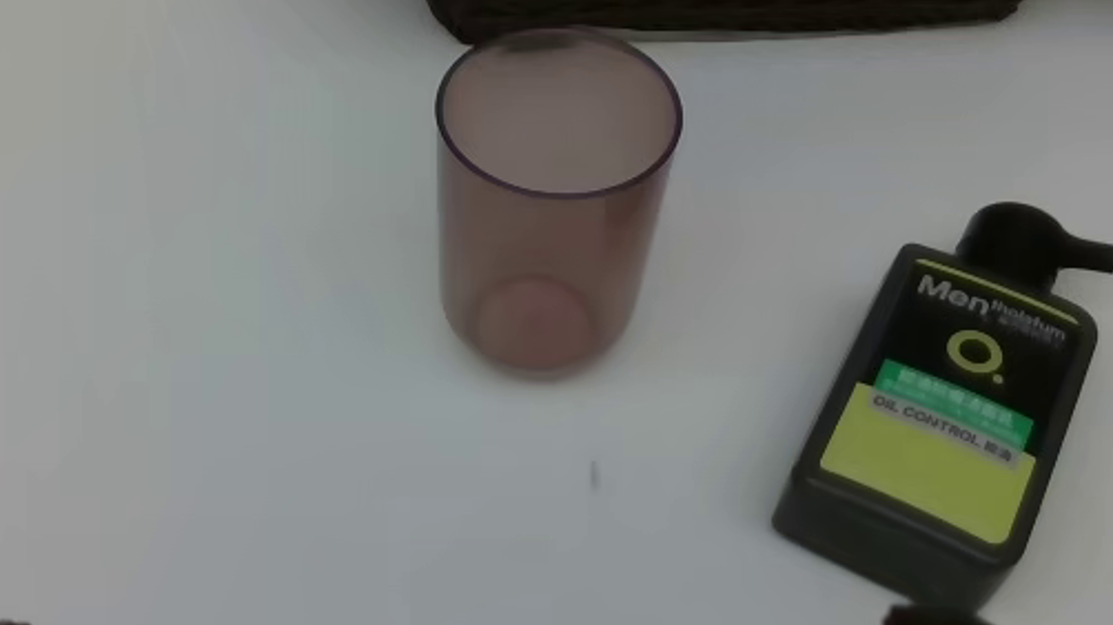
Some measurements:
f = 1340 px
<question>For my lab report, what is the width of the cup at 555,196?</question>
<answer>0.064 meters</answer>
